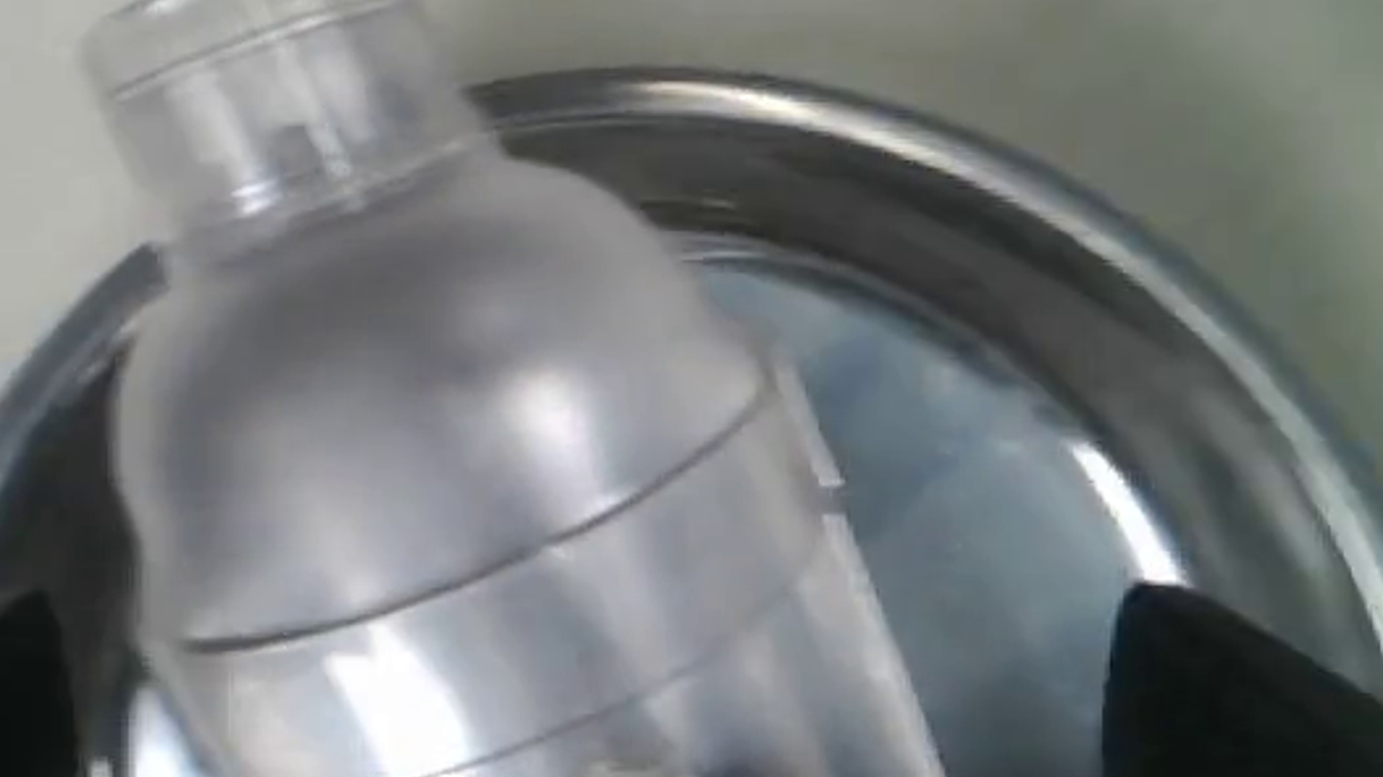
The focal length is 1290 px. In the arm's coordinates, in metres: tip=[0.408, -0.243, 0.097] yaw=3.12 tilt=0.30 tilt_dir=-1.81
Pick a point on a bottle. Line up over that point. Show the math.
Bottle: at (510, 620)
Where the gripper would land: (542, 491)
Gap right in the picture ≈ -0.007 m
Gap up in the picture ≈ 0.003 m
Picture right, in the arm's axes = (cos(yaw), sin(yaw)) = (cos(3.12), sin(3.12)) = (-1.000, 0.022)
Picture up, in the arm's axes = (-sin(yaw), cos(yaw)) = (-0.022, -1.000)
Move = gap right · picture right + gap up · picture up = -0.007 · (-1.000, 0.022) + 0.003 · (-0.022, -1.000) = (0.007, -0.003) m
Goal = tip + move = (0.408, -0.243) + (0.007, -0.003) = (0.415, -0.246) m
Length of the move = √(0.007² + (-0.003)²) = 0.008 m
Lined up before the move (within 0.02 m)? 0.008 < 0.02, so yes
